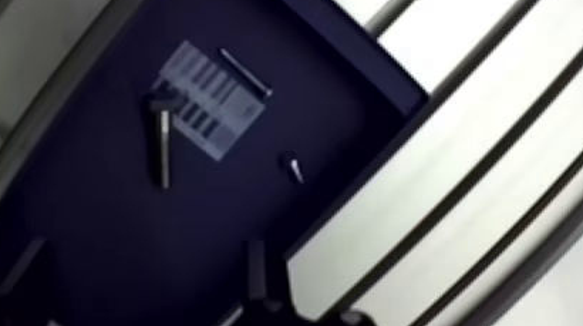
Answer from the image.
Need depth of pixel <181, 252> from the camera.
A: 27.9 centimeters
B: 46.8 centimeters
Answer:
A
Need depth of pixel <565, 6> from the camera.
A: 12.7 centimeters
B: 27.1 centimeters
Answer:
B
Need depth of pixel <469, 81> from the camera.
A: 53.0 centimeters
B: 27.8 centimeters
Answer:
B
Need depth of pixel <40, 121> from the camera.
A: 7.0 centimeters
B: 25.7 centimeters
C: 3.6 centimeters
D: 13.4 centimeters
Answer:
B
